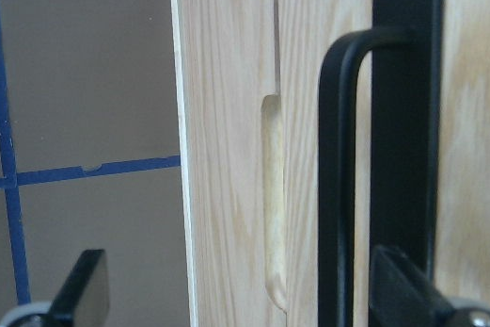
<question>In the wrist cam view, is the handle seen at column 403, row 39 up or down from where the gripper points, and by how much? Give it in millimetres. Roughly is fine.</question>
<answer>In the wrist view, the vertical jog that puts the tool tip in line with the handle seen at column 403, row 39 is 78 mm up.</answer>
<question>How far is the handle seen at column 403, row 39 from me, looking through this camera? Give it in millimetres. Roughly is fine.</question>
<answer>Seen from the camera, the handle seen at column 403, row 39 lies at a depth of 145 mm.</answer>
<question>What lateral offset do the fingertips have to make up to be aligned with the handle seen at column 403, row 39? Give it in millimetres. Roughly is fine.</question>
<answer>The lateral shift required before the jaws line up with the handle seen at column 403, row 39 is 53 mm right.</answer>
